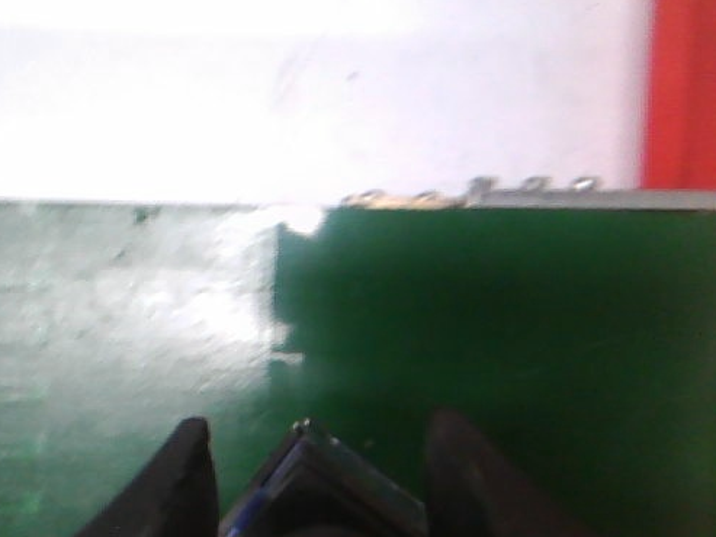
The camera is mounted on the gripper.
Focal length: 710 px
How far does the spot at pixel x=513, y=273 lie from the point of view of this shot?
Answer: Roughly 0.196 m.
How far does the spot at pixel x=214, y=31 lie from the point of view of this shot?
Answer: Roughly 0.268 m.
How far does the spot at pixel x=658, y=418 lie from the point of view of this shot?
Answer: Roughly 0.196 m.
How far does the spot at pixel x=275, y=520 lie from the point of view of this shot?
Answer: Roughly 0.137 m.
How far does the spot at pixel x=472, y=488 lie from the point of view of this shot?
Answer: Roughly 0.088 m.
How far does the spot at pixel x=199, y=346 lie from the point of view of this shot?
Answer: Roughly 0.191 m.
